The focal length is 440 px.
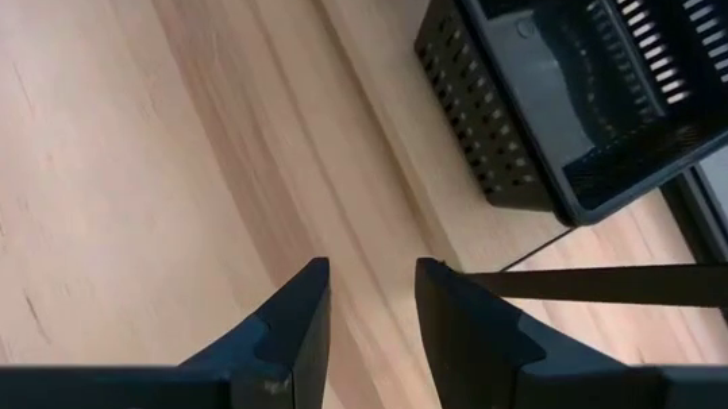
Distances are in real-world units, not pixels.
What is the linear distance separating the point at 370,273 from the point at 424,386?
0.064 meters

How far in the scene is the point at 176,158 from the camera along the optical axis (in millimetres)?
206

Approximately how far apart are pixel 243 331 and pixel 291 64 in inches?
7.69

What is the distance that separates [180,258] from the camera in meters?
0.197

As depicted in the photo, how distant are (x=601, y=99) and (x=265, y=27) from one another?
0.613ft

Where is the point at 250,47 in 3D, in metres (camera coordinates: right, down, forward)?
(-0.061, -0.084, 0.229)

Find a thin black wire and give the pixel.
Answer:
(611, 284)

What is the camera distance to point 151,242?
19.5 cm

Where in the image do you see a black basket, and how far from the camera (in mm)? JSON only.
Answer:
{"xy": [582, 88], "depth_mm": 240}

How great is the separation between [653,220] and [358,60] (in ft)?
0.788

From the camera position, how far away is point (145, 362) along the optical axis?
0.185 m

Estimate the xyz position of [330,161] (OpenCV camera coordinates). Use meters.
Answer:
(-0.018, -0.023, 0.233)

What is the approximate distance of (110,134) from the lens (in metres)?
0.197

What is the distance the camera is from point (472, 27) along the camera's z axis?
15.8cm

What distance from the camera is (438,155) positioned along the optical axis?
20.6 centimetres

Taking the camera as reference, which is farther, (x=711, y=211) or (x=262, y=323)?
(x=711, y=211)

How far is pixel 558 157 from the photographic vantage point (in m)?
0.227

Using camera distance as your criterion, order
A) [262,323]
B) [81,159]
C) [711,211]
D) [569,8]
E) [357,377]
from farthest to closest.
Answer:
1. [711,211]
2. [569,8]
3. [357,377]
4. [81,159]
5. [262,323]

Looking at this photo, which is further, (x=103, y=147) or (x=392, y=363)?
(x=392, y=363)
